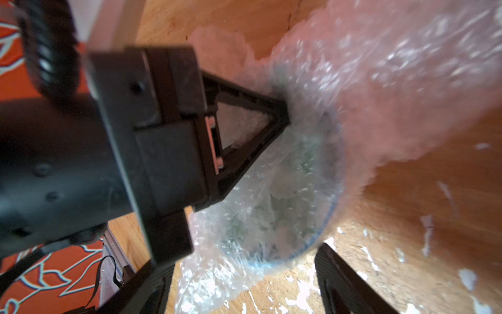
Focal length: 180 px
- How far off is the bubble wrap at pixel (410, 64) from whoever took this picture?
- Approximately 10.6 centimeters.
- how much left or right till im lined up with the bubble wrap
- 9.9 centimeters to the right.
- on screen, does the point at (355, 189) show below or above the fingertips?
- Above.
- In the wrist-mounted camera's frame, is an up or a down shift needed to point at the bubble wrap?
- Up.
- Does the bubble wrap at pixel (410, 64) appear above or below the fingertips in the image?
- Above.
